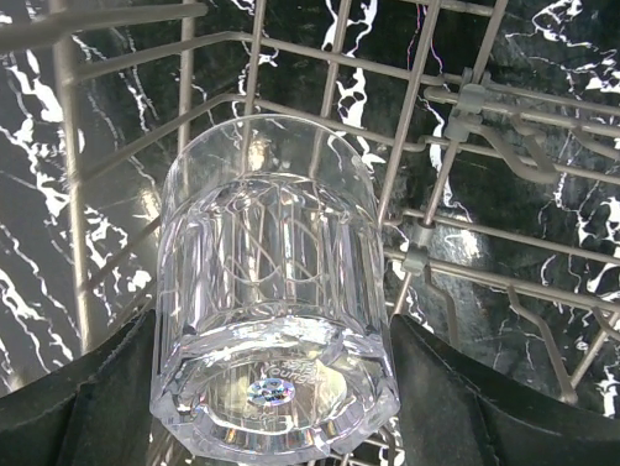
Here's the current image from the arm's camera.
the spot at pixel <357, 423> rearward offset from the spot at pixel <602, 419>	6.0 centimeters.
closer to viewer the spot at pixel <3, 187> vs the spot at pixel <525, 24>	The spot at pixel <525, 24>.
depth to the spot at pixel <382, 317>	12.9 centimeters.
